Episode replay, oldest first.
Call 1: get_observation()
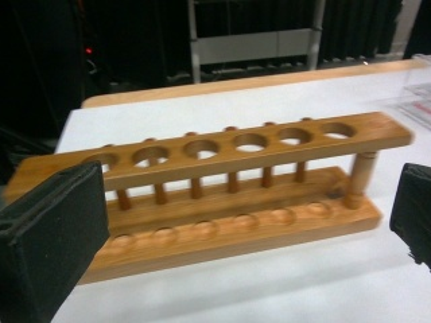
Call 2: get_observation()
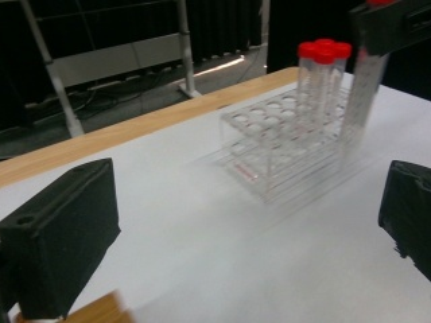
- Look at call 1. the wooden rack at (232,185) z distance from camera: 24.6 cm
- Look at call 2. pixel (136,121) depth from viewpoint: 50.1 cm
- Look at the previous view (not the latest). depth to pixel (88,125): 38.7 cm
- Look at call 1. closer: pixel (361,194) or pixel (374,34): Pixel (361,194)
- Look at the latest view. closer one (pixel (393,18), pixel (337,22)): Pixel (393,18)
